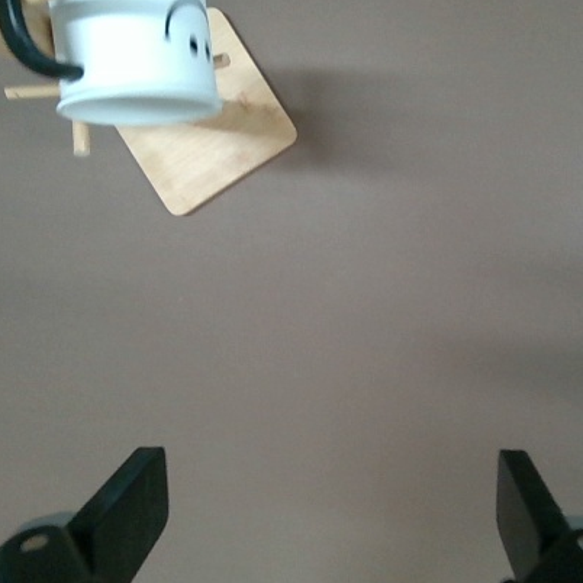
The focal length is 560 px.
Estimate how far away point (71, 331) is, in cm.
62.9
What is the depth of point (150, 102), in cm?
33.4
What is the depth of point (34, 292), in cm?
62.7
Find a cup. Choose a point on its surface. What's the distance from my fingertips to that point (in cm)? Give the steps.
Where the fingertips would meet: at (331, 479), depth ≈ 16.4 cm
Cup: at (132, 64), depth ≈ 30.3 cm
Ahead = object depth − fingertip depth = 30.3 − 16.4 = 13.9 cm
Right of the fingertips ≈ -11.7 cm
Down from the fingertips ≈ -17.2 cm
Total distance = √(ahead² + right² + down²) = √(13.9² + (-11.7)² + (-17.2)²) = 25.0 cm
